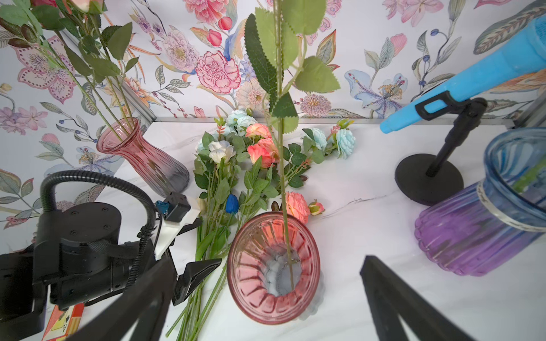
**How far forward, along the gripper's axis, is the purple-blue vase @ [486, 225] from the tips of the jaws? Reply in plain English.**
11.8 cm ahead.

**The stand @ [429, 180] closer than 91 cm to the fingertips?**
yep

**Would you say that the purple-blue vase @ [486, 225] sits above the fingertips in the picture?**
Yep.

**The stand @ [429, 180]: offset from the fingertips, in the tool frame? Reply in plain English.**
In the end effector's own frame, reaching the stand @ [429, 180] takes a move of 32.9 cm to the right, 11.3 cm down and 27.2 cm forward.

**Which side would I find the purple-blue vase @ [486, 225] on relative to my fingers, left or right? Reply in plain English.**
The answer is right.

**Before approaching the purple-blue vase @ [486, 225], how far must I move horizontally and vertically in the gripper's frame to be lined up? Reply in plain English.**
Shift 27.0 cm to the right and 8.1 cm down.

